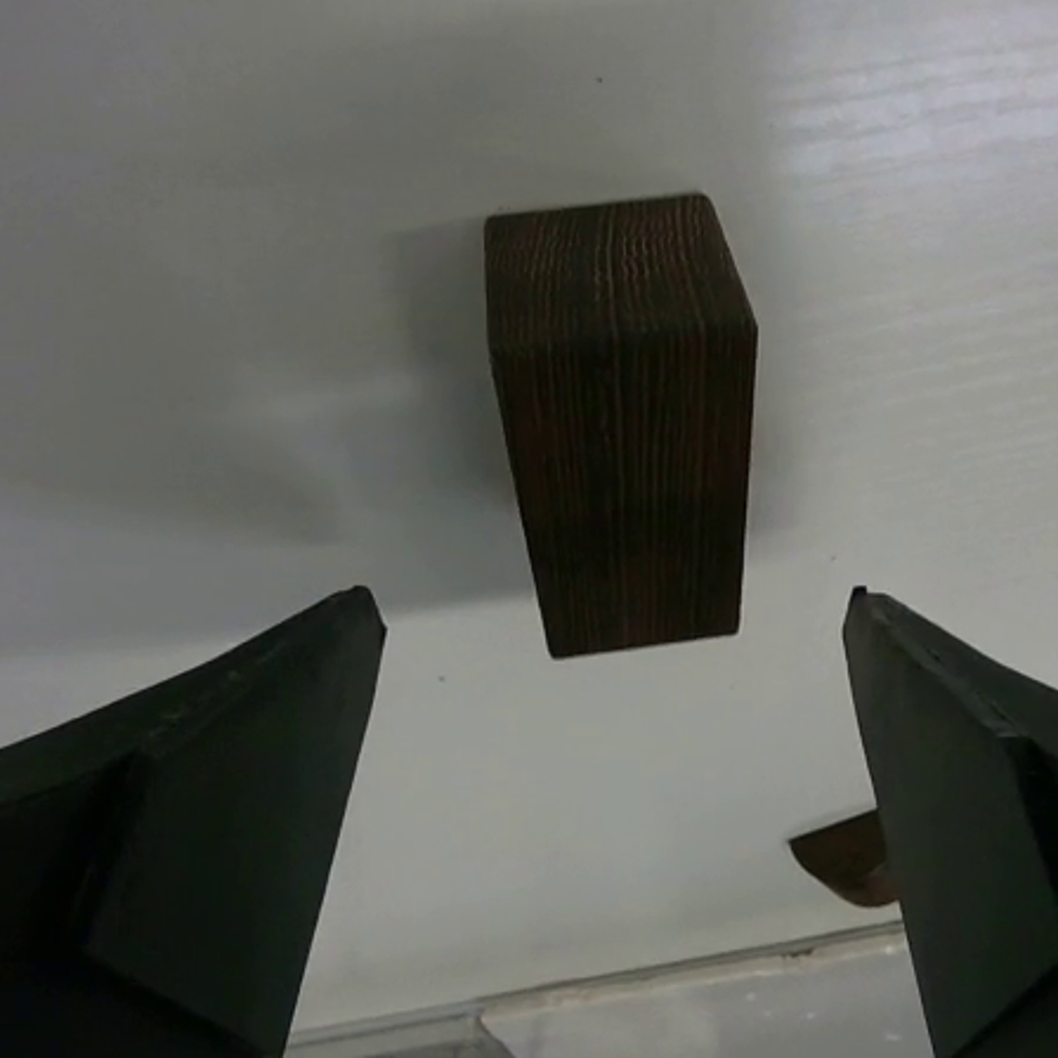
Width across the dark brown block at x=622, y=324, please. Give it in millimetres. 29
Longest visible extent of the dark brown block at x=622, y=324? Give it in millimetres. 63
